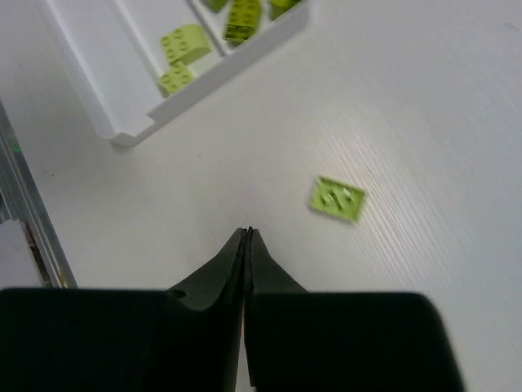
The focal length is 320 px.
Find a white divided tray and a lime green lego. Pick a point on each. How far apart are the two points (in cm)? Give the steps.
White divided tray: pixel (106, 38), depth ≈ 38.0 cm
Lime green lego: pixel (338, 199), depth ≈ 29.9 cm
Gap in the image plane ≈ 32.2 cm
Depth gap = 38.0 - 29.9 = 8.1 cm
Distance = √(gap in the image plane² + depth gap²) = √(32.2² + 8.1²) = 33.2 cm
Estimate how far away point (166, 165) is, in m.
0.355
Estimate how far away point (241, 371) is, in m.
0.068
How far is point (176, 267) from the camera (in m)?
0.345
